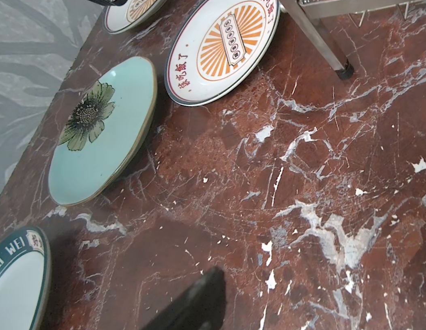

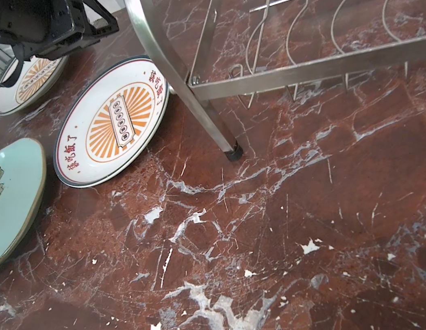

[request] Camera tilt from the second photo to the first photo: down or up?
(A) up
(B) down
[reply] (B) down
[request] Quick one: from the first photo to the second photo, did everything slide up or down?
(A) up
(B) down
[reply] (B) down
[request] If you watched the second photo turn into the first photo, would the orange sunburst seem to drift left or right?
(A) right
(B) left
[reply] (A) right
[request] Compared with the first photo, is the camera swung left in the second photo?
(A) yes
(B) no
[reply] (B) no
